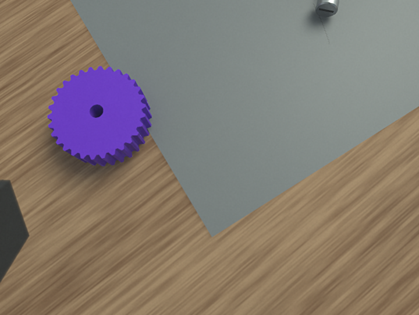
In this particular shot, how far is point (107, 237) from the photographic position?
161 millimetres

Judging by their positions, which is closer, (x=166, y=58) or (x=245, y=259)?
(x=245, y=259)

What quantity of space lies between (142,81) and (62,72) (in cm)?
4.4

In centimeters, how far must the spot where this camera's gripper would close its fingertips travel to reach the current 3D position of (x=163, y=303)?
9.5

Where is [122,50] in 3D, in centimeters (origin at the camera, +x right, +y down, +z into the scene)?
(-4.8, -5.8, 18.4)

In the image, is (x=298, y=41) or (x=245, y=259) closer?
(x=245, y=259)

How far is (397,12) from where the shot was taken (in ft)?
0.604

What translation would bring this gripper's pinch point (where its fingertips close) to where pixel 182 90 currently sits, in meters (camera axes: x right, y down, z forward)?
(-0.023, -0.050, 0.097)

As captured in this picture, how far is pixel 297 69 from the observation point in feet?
0.584

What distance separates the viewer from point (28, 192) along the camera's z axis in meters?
0.167

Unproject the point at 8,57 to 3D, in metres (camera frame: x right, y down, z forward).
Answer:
(-0.111, -0.055, 0.186)

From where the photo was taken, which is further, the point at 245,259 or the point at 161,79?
the point at 161,79

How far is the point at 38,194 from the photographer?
0.548 ft

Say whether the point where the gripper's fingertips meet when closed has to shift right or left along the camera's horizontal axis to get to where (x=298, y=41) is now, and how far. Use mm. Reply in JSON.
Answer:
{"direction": "right", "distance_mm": 39}

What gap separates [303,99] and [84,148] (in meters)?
0.111

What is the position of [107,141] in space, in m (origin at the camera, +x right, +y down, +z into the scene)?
(-0.047, -0.007, 0.156)

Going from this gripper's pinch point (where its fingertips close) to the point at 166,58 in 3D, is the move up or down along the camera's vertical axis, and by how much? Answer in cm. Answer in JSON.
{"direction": "up", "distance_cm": 6.7}

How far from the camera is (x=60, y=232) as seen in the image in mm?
162

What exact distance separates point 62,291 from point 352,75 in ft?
0.584

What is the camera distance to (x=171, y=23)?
187 mm

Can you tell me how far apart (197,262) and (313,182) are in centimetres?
6.7

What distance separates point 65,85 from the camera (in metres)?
0.164

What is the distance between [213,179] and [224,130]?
0.025m

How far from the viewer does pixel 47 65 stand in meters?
0.184

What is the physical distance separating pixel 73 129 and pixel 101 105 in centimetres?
1.7
